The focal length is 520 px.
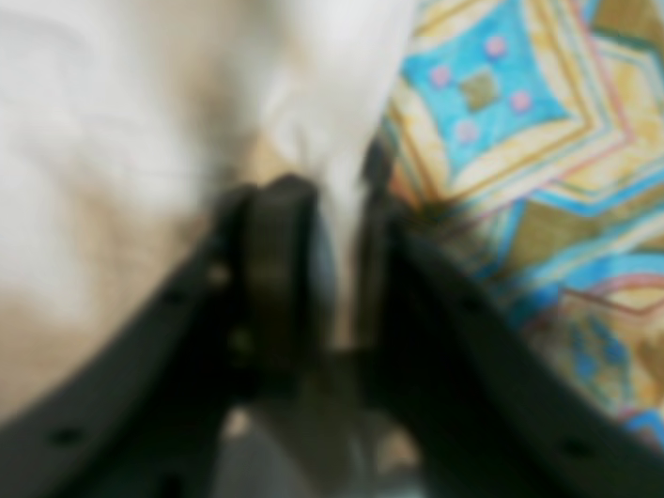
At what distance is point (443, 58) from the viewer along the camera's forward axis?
0.374ft

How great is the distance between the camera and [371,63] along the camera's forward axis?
10.7 centimetres

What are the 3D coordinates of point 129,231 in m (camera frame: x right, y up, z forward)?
(-0.046, 0.004, 0.115)

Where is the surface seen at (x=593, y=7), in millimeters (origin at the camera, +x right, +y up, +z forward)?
(56, 52, 112)

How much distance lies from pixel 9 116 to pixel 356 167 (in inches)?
3.04

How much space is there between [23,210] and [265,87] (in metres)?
0.062

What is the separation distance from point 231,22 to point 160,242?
5.0 centimetres

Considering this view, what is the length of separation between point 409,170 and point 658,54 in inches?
2.33

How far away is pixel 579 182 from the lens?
4.61 inches

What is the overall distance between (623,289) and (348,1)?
0.290ft

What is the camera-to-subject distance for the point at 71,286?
117 mm

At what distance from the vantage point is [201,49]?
0.357ft

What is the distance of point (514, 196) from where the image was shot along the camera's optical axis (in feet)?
0.388

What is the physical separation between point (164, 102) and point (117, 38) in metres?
0.017

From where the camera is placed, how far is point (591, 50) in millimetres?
113

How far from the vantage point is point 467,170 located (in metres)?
0.118

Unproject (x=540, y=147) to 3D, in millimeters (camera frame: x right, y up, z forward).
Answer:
(46, 23, 116)

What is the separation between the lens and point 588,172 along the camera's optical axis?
0.117 metres
